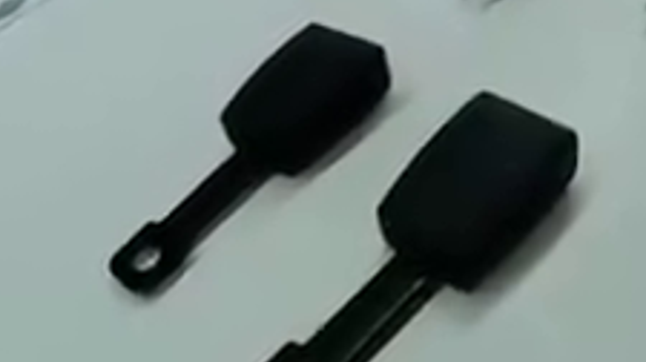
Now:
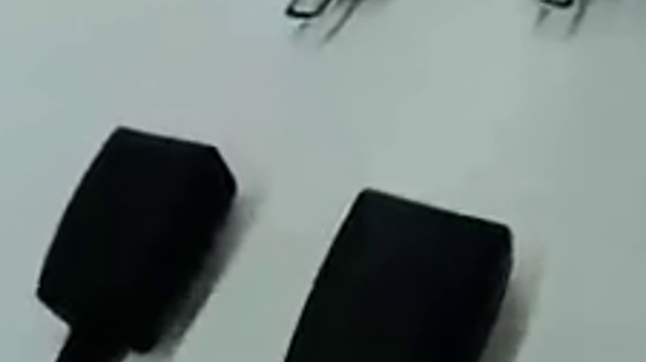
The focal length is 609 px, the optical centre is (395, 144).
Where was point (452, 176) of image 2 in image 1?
[553, 113]
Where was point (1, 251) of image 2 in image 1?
[190, 96]
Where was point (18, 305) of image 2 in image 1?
[195, 133]
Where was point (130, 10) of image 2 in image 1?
out of view
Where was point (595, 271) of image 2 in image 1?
[642, 199]
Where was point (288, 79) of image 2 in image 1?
[447, 26]
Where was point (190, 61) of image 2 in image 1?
[373, 0]
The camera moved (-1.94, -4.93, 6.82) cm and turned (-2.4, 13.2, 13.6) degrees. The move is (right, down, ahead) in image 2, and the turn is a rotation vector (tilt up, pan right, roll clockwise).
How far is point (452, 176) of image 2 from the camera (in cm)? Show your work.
Match in image 1: (553, 113)
Lens distortion: small
Without the rotation = (553, 113) rotated by (2.4, -13.2, -13.6) degrees = (397, 70)
Shift in y = 70 - 176 = -106 px
Pixels from centre = 70 - 144 = -74 px
Depth = (focal length · move down - pixels from centre · move ahead) / shift = (609 · (-4.93) - (-74) · 6.82) / (-106) = (-3002.37 - (-504.68)) / (-106) = -2497.69 / (-106) = 23.6 cm
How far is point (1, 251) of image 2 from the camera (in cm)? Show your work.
Match in image 1: (190, 96)
Lens distortion: too large to triangulate
Depth ≈ 21.9 cm
